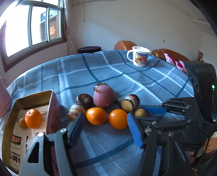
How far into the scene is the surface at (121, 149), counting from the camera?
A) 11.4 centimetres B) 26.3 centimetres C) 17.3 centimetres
A) 11.4 centimetres
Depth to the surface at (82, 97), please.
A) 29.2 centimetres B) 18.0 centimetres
B) 18.0 centimetres
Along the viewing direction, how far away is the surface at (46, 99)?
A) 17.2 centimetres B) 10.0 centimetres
A) 17.2 centimetres
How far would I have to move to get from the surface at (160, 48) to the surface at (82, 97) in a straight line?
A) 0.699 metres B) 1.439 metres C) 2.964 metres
C) 2.964 metres
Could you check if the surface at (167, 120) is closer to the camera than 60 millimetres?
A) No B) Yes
A) No
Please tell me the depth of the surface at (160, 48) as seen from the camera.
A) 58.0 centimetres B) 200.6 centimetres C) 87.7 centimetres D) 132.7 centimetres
B) 200.6 centimetres
